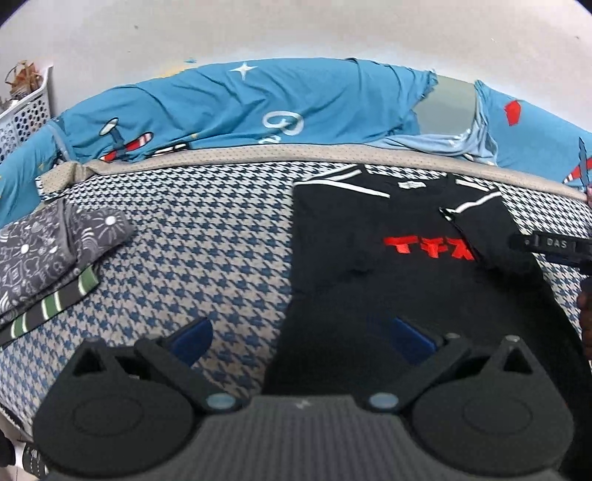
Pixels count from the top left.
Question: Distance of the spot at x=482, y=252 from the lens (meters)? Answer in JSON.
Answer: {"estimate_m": 0.32}

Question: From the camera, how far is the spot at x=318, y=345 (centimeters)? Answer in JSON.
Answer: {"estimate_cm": 26}

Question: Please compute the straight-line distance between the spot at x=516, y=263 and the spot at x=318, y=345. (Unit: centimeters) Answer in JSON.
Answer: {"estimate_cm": 29}

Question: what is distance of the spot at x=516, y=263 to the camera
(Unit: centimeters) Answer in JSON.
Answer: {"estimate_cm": 30}

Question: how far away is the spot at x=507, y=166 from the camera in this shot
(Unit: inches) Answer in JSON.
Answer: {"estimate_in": 18}

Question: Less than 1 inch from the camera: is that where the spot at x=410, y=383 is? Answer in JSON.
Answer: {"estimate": false}

